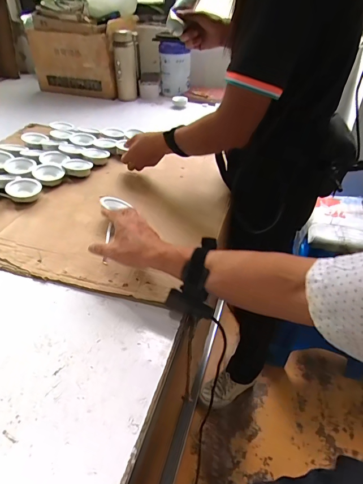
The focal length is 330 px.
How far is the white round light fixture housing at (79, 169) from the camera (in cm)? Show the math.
Opposite edges: (62, 164), (90, 171)
Actual span: about 7.5 cm
Apparent span = sqrt((90 - 62)^2 + (171 - 164)^2) = 29 px
Distance from the camera = focal length * actual span / apparent span = 330 * 7.5 / 29 = 85.3 cm
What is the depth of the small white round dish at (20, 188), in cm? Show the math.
Opposite edges: (4, 190), (41, 190)
Actual span: about 8.6 cm
Apparent span = 41 - 4 = 37 px
Distance from the camera = focal length * actual span / apparent span = 330 * 8.6 / 37 = 76.7 cm
